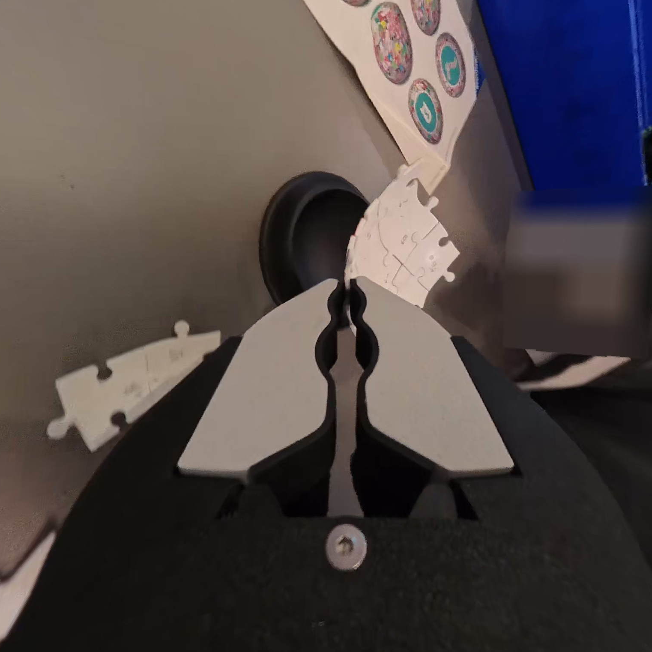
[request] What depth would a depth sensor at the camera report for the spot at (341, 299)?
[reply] 11.9cm
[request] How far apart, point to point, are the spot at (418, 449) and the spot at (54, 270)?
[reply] 13.5cm
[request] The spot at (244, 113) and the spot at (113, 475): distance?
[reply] 15.9cm
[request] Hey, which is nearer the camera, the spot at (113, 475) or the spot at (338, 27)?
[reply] the spot at (113, 475)
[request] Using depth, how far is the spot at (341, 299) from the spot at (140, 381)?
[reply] 8.9cm
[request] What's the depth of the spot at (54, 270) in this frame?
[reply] 12.7cm
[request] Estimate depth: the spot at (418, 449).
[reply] 6.6cm
